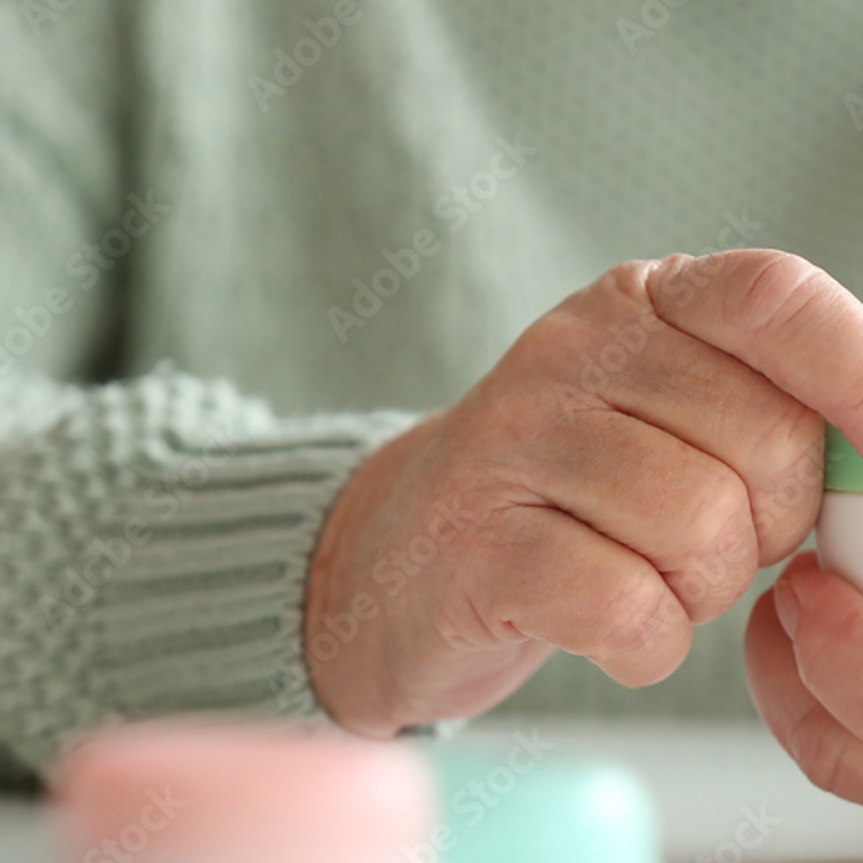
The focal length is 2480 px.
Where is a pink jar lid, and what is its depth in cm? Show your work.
Location: (240, 801)
Opposite edges: (51, 797), (434, 808)
Span in the image = √((434 - 51)² + (808 - 797)²) = 383 px
Real span ≈ 5.7 cm
Distance from the camera = focal length × real span / span in the image = 2480 × 5.7 / 383 = 36.9 cm
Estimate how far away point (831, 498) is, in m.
0.493
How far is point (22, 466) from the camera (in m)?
0.630
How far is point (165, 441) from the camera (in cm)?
64.1
